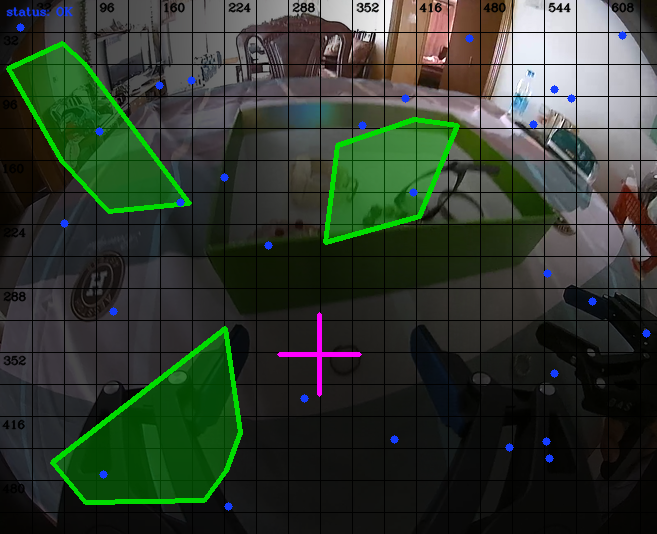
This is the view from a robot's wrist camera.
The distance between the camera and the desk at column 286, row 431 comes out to 12cm.
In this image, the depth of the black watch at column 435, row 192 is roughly 27cm.
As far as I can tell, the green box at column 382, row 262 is 15cm from the camera.
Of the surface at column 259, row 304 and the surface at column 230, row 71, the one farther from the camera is the surface at column 230, row 71.
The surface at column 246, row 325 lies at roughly 16cm from the camera.
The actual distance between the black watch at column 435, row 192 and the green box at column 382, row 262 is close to 17cm.
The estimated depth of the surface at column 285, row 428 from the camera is 13cm.
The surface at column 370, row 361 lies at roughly 16cm from the camera.
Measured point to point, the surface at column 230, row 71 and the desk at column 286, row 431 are 529cm apart.
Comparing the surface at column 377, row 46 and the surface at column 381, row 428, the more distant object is the surface at column 377, row 46.
